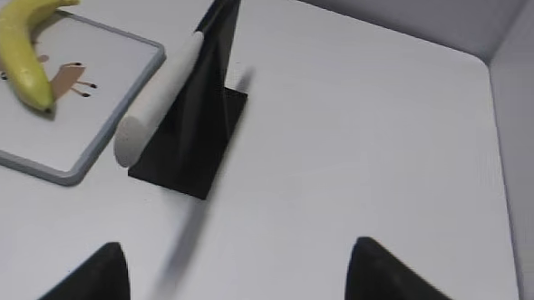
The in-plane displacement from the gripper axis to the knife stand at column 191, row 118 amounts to 4 cm to the left and 3 cm down.
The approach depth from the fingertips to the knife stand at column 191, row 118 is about 26 cm.
